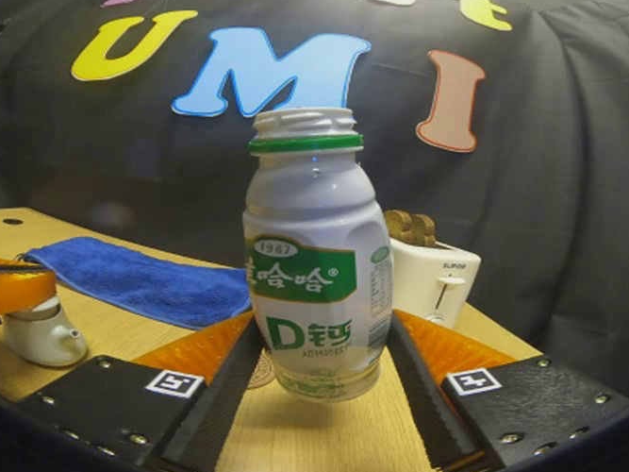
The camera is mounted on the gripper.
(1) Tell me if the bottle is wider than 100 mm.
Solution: no
